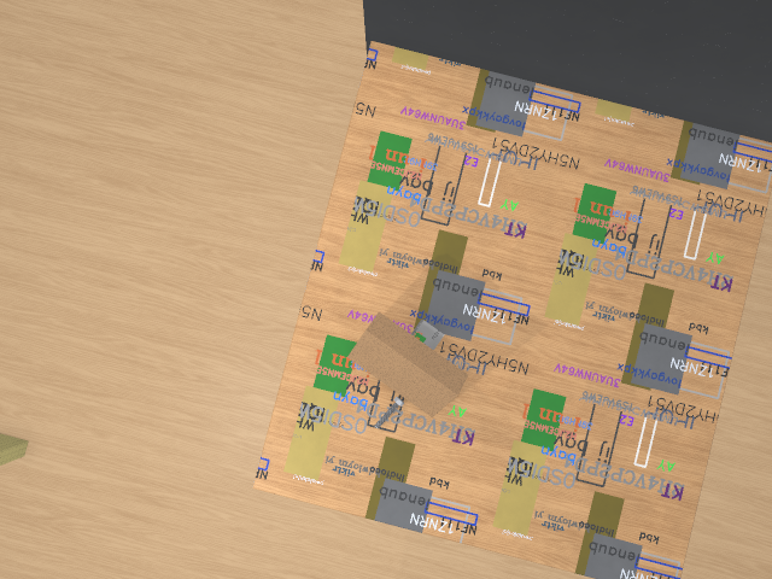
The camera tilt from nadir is 2°.
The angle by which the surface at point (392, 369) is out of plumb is 37°.
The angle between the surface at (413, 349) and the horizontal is 37°.
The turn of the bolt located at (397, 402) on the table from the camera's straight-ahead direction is 41°.
